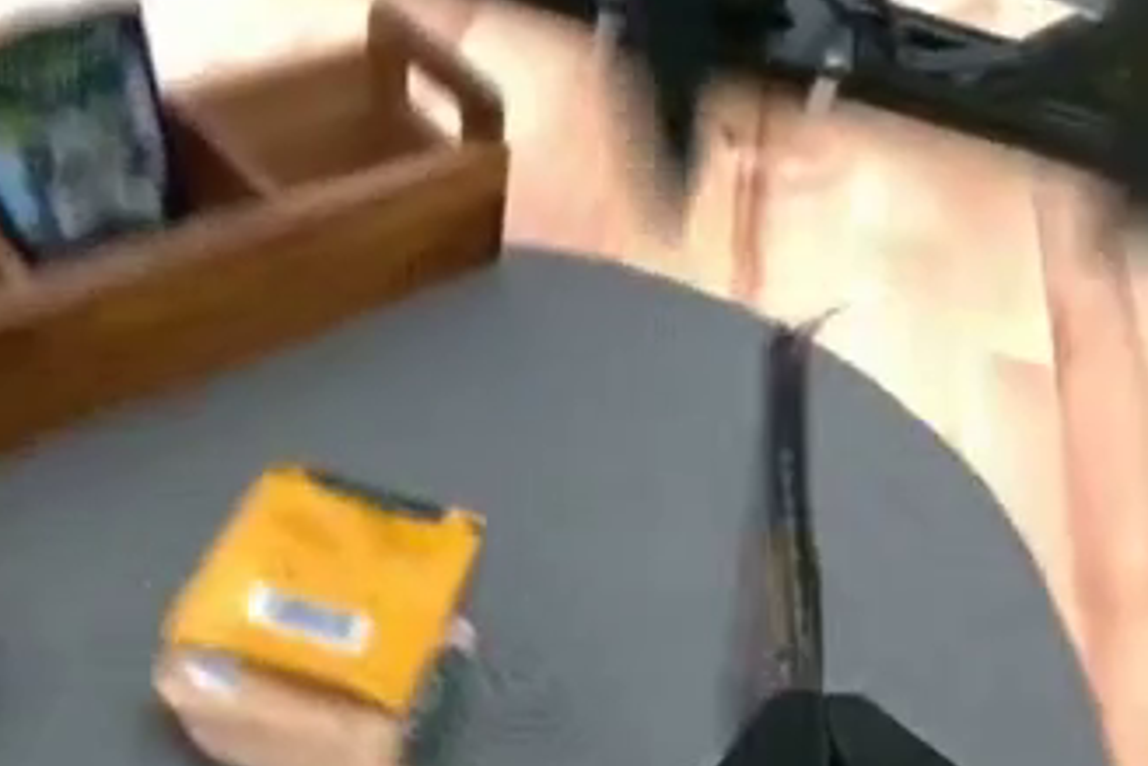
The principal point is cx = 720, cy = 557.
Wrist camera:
**Report the vector from the camera to the yellow packet as three numbers in centimetres, with axes x forward, y left, z up.**
(31.7, 10.8, -0.5)

